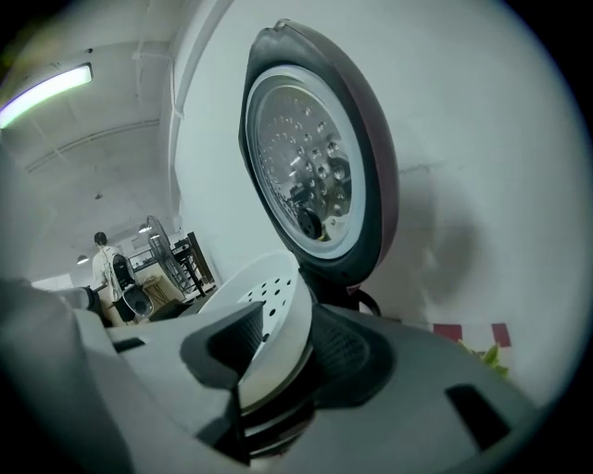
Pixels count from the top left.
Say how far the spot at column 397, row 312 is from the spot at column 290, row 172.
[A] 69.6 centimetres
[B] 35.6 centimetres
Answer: B
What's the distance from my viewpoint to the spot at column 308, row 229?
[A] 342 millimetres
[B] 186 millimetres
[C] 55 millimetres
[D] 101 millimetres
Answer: B
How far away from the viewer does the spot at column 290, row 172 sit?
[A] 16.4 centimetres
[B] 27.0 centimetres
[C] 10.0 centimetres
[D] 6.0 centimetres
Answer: A
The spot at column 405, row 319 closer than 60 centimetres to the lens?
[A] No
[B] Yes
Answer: B
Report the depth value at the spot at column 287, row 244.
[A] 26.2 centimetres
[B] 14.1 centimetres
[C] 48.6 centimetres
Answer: A
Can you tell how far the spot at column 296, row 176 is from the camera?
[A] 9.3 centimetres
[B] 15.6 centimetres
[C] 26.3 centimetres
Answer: B
